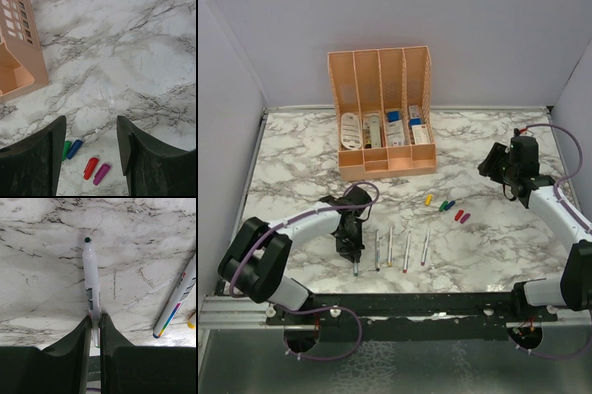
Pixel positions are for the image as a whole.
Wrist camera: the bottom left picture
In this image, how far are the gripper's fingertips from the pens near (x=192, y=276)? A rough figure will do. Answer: The fingertips are 9 cm from the pens near (x=192, y=276).
